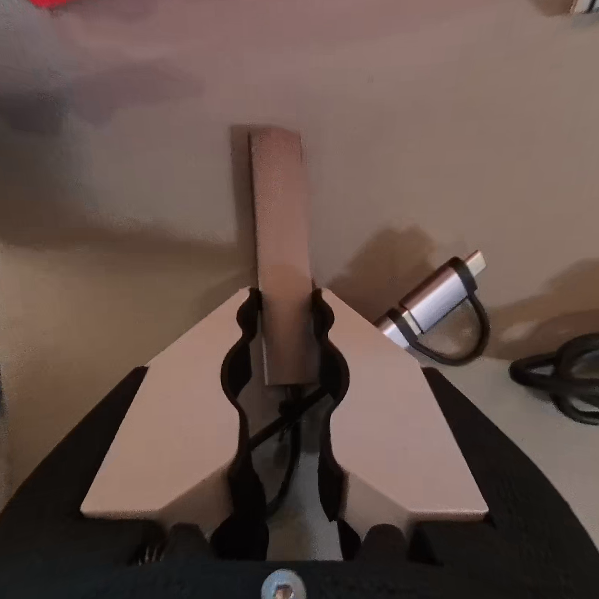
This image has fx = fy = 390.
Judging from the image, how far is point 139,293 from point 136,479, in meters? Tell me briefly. Point 139,293 and point 136,479 sit about 0.115 meters from each other.
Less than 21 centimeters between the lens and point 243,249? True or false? true
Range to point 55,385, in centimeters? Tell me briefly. The distance from the camera to point 55,385 is 16.1 centimeters.
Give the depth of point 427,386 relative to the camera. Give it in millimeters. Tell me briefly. Relative to the camera, point 427,386 sits at a depth of 89 millimeters.
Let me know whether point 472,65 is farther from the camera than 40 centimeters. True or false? false
